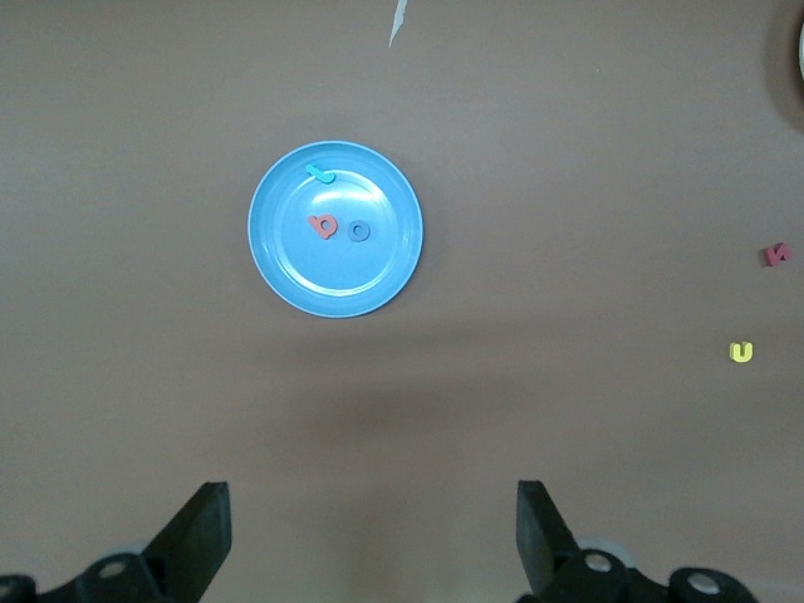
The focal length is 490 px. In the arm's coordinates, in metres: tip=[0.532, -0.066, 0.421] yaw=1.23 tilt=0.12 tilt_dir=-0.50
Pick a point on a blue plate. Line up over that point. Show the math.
Blue plate: pixel (336, 229)
Spot straight below the gripper: (403, 286)
Gap right in the image ≈ -0.077 m
Gap up in the image ≈ 0.069 m
Image right, in the arm's axes = (cos(yaw), sin(yaw)) = (cos(1.23), sin(1.23)) = (0.334, 0.942)
Image up, in the arm's axes = (-sin(yaw), cos(yaw)) = (-0.942, 0.334)
Move = gap right × image right + gap up × image up = -0.077 × (0.334, 0.942) + 0.069 × (-0.942, 0.334) = (-0.091, -0.049) m
Goal = tip + move = (0.532, -0.066) + (-0.091, -0.049) = (0.441, -0.115) m
Distance to move = √((-0.091)² + (-0.049)²) = 0.103 m
Lined up before moving (within 0.02 m)? 0.103 ≥ 0.02, so no
